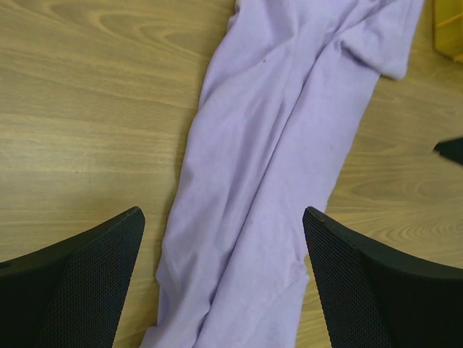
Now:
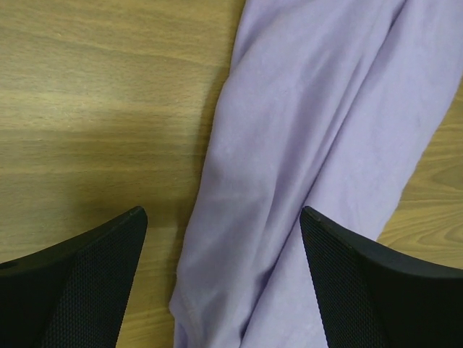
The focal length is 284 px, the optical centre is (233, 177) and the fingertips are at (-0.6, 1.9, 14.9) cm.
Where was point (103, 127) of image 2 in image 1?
[114, 145]
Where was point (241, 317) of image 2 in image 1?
[210, 286]
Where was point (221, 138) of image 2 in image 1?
[193, 152]
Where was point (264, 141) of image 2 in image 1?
[221, 154]
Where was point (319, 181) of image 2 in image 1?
[263, 185]
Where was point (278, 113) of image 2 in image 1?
[230, 136]
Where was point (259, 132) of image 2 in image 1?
[218, 148]
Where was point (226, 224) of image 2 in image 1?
[196, 209]
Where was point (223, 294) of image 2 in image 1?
[195, 256]
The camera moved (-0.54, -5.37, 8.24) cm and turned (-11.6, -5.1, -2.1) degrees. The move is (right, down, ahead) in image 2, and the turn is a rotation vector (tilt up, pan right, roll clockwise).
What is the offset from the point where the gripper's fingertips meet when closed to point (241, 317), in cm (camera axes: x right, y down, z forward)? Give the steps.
In image 1: (210, 286)
Lens distortion: small
Corrected for the turn = (210, 286) rotated by (11.6, 5.1, 2.1) degrees = (233, 223)
Shift in y = 223 − 317 = -94 px
Pixels from centre = 223 − 177 = 46 px
Depth = (focal length × move down − pixels from centre × move ahead) / shift = (284 × (-5.37) − 46 × 8.24) / (-94) = (-1525.08 − 379.04) / (-94) = -1904.12 / (-94) = 20.3 cm
Right of the camera = (x − centre x) × depth / focal length = (241 − 233) × 20.3 / 284 = 0.6 cm
Down from the camera = (y − centre y) × depth / focal length = (317 − 177) × 20.3 / 284 = 10.0 cm
Offset = (right, down, depth) − fingertips = (0.6, 10.0, 20.3) − (-0.6, 1.9, 14.9) = (1.2, 8.1, 5.4) cm
If I closed now, would that point be between the fingertips? no
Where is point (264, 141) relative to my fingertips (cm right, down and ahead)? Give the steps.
In image 1: (221, 154)
Lens distortion: small
Corrected for the turn = (221, 154) rotated by (11.6, 5.1, 2.1) degrees = (248, 94)
Shift in y = 94 − 141 = -47 px
Pixels from centre = 94 − 177 = -83 px
Depth = (focal length × move down − pixels from centre × move ahead) / shift = (284 × (-5.37) − (-83) × 8.24) / (-47) = (-1525.08 − (-683.92)) / (-47) = -841.16 / (-47) = 17.9 cm
Right of the camera = (x − centre x) × depth / focal length = (264 − 233) × 17.9 / 284 = 2.0 cm
Down from the camera = (y − centre y) × depth / focal length = (141 − 177) × 17.9 / 284 = -2.3 cm
Offset = (right, down, depth) − fingertips = (2.0, -2.3, 17.9) − (-0.6, 1.9, 14.9) = (2.6, -4.2, 3.0) cm
If I closed now, would that point be between the fingertips? no
